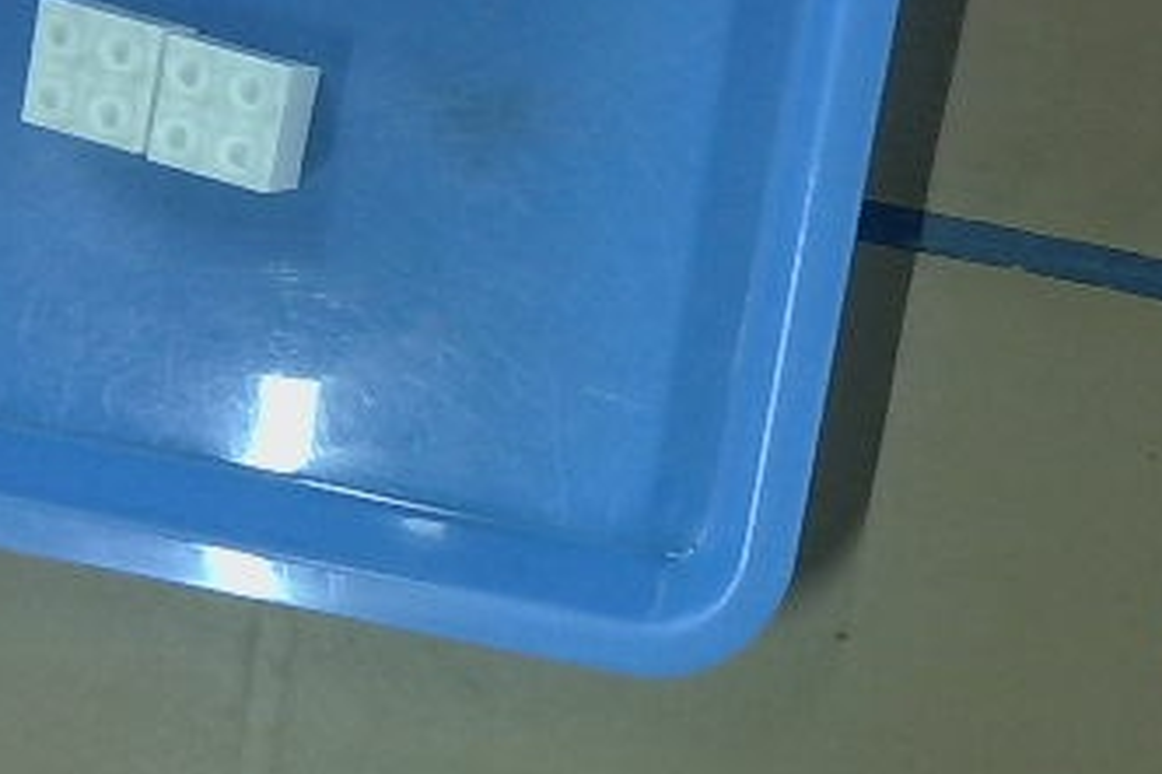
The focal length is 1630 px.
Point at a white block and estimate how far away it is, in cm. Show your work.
Pixel: (229, 124)
Opposite edges: (155, 96), (305, 134)
Span in pixels = √((305 - 155)² + (134 - 96)²) = 155 px
Physical span ≈ 3.7 cm
Depth = focal length × physical span / span in pixels = 1630 × 3.7 / 155 = 38.9 cm
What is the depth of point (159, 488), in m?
0.44
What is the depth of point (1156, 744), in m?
0.43
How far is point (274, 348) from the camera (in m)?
0.44
